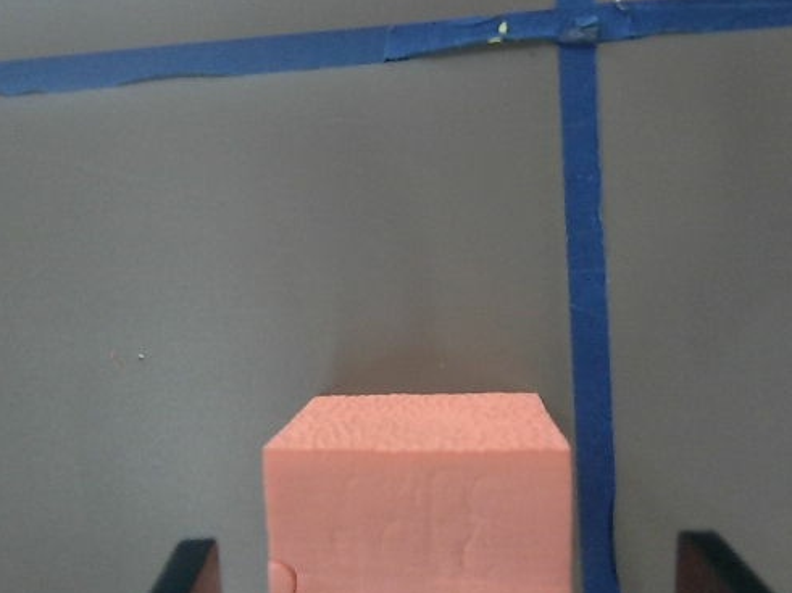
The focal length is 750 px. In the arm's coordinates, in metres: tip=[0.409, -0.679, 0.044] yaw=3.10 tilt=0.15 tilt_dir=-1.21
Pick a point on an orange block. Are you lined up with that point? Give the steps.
Orange block: pixel (421, 510)
Going straight down, the gripper lands at: (442, 552)
Gap right in the picture ~ -0.004 m
Gap up in the picture ~ 0.014 m
Picture right, in the arm's axes = (cos(yaw), sin(yaw)) = (cos(3.10), sin(3.10)) = (-0.999, 0.042)
Picture up, in the arm's axes = (-sin(yaw), cos(yaw)) = (-0.042, -0.999)
Move = gap right * picture right + gap up * picture up = -0.004 * (-0.999, 0.042) + 0.014 * (-0.042, -0.999) = (0.003, -0.014) m
New position = tip + move = (0.409, -0.679) + (0.003, -0.014) = (0.412, -0.693) m
Length of the move = sqrt(0.003**2 + (-0.014)**2) = 0.014 m
Lined up (within 0.02 m)? 0.014 < 0.02, so yes
